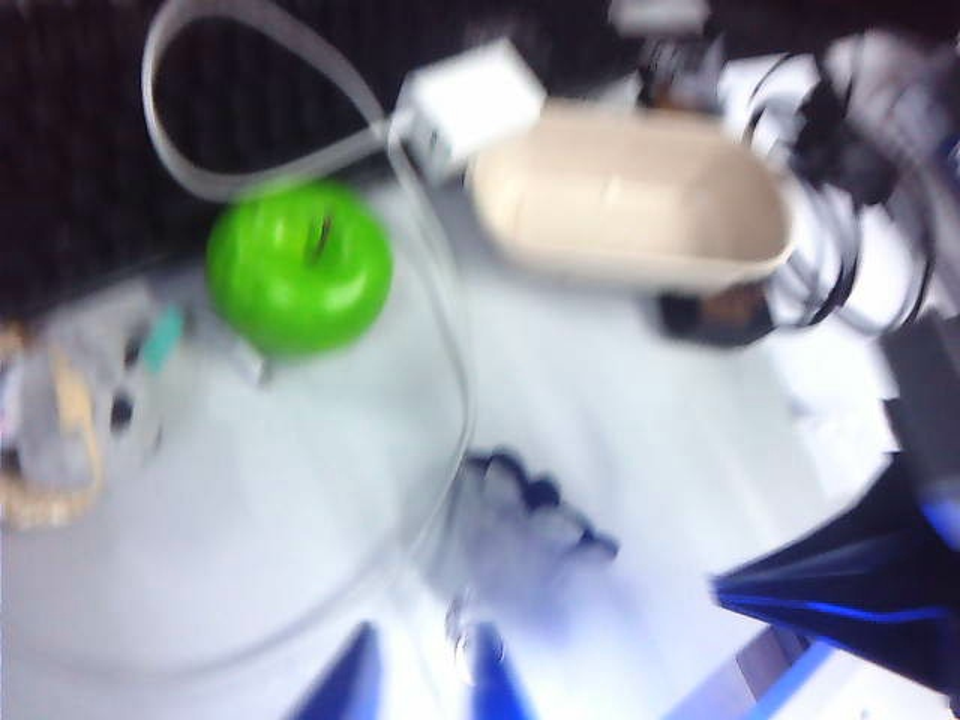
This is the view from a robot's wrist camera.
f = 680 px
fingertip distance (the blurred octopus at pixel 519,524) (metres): 0.273
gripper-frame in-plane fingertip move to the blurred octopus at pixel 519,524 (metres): right 0.022; down 0.172
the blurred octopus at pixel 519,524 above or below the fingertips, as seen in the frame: above
